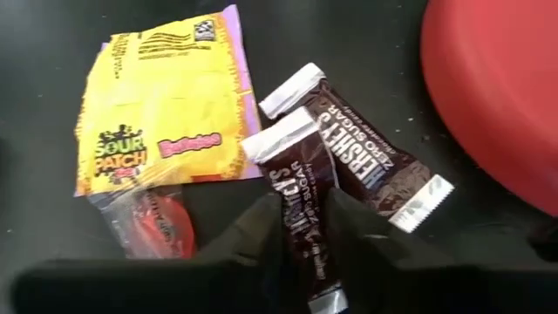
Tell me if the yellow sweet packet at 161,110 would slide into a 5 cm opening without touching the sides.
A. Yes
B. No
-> B
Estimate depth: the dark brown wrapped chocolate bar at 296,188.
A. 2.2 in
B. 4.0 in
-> B
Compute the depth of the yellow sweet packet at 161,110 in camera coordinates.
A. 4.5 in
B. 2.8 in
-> A
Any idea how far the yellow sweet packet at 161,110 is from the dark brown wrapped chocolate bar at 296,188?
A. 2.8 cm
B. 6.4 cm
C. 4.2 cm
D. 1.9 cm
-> B
